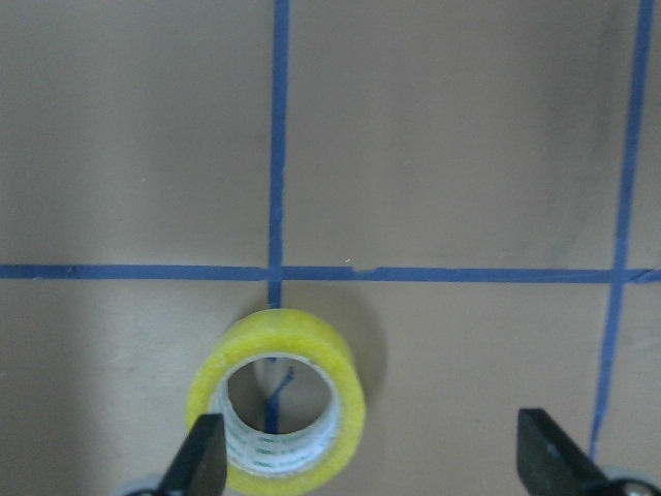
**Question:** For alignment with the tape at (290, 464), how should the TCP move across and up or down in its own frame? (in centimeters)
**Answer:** The gripper should go 4.0 cm to the left and 9.7 cm down.

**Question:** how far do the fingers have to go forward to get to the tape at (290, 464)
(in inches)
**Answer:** I'd say 5.6 in.

